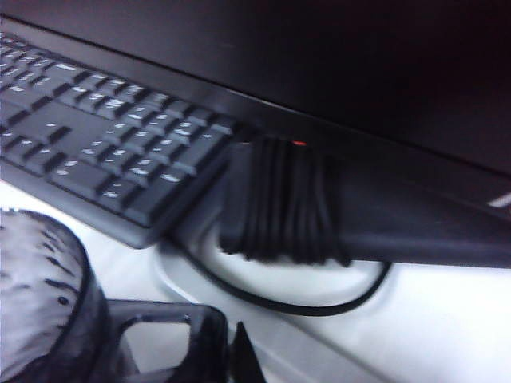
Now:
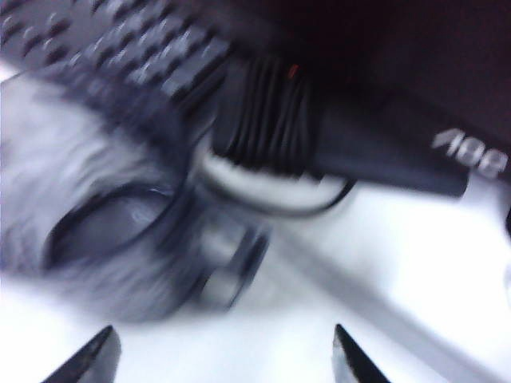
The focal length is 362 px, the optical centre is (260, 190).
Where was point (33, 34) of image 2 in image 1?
[29, 147]
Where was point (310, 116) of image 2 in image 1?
[327, 190]
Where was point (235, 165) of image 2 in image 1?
[248, 258]
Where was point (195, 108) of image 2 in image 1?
[198, 198]
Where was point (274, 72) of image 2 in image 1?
[279, 147]
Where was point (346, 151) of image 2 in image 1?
[377, 223]
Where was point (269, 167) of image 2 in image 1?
[288, 255]
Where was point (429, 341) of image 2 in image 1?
out of view
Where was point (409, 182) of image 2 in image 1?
[461, 251]
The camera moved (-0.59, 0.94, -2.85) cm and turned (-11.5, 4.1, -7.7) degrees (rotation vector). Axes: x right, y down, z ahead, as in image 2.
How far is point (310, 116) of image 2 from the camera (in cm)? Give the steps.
Same point in image 1: (327, 190)
Lens distortion: small
Without the rotation = (327, 190) rotated by (11.5, -4.1, 7.7) degrees = (306, 124)
Parallax in y = 124 - 116 = 8 px, too small to triangulate
Estimated depth ~ 20.6 cm
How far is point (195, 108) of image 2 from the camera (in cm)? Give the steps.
Same point in image 1: (198, 198)
Lens distortion: small
Without the rotation = (198, 198) rotated by (11.5, -4.1, 7.7) degrees = (174, 114)
Parallax in x = 174 - 195 = -21 px
Pixels from centre = 174 - 260 = -86 px
Depth = (focal length * move right - pixels from centre * move ahead) / parallax = (362 * (-0.59) - (-86) * (-2.85)) / (-21) = (-213.58 - 245.1) / (-21) = -458.68 / (-21) = 21.8 cm
